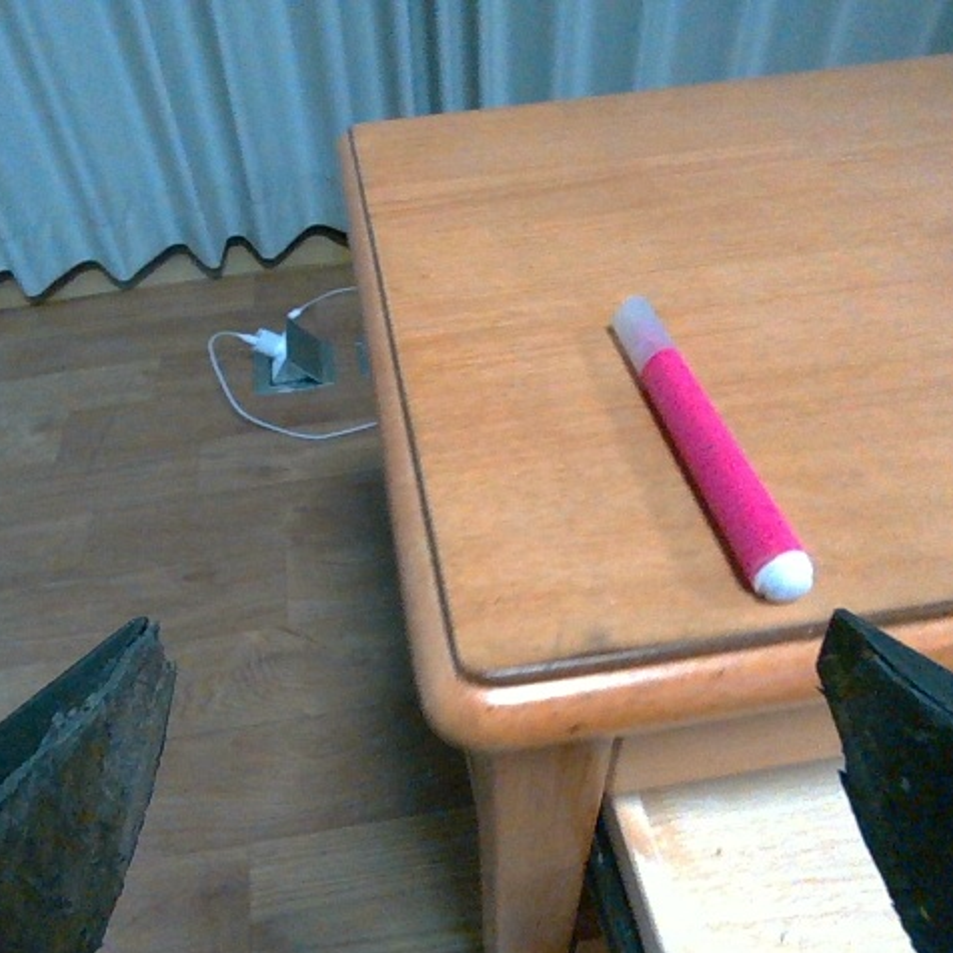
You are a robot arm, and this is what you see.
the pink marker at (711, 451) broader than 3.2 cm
No
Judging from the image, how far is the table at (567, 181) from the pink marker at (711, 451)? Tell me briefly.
They're about 25.4 cm apart.
